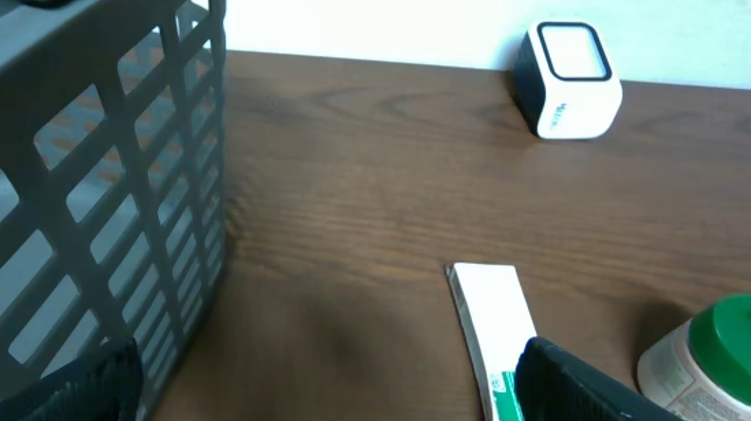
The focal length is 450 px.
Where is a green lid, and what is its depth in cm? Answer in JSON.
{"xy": [725, 327], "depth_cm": 25.7}
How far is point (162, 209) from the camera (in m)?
0.190
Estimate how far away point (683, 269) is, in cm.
38.7
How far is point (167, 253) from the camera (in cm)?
20.8
